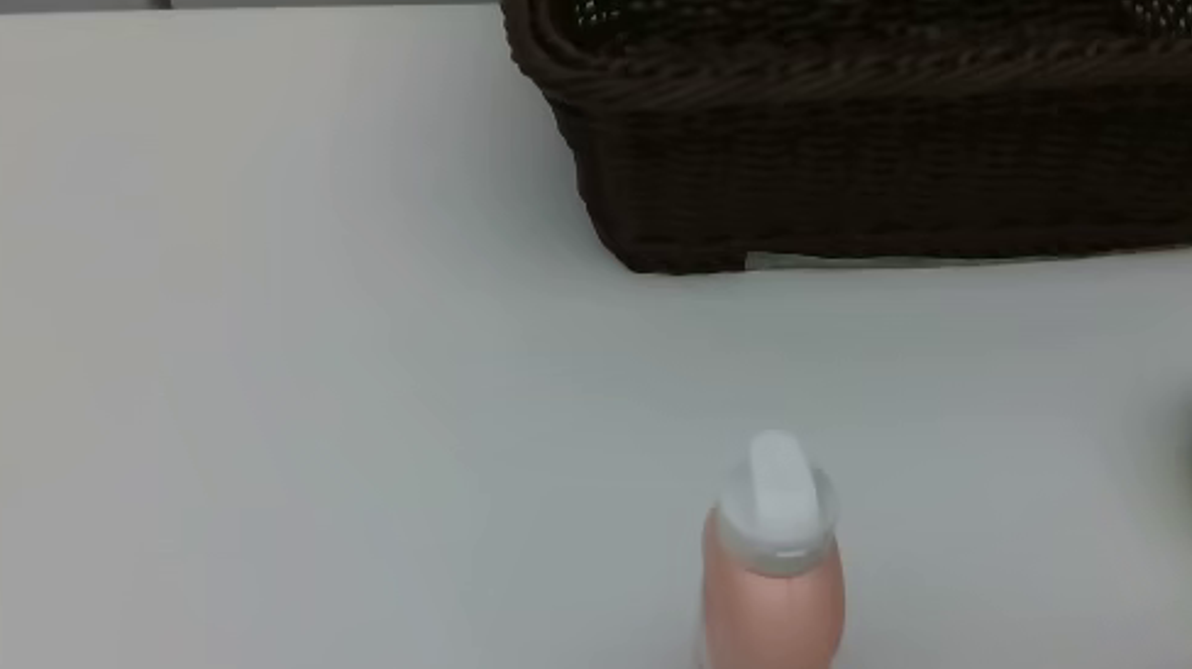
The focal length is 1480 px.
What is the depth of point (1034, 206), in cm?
51.7
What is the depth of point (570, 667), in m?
0.433
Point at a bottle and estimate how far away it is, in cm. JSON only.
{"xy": [773, 665], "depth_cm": 34.5}
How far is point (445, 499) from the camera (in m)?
0.471
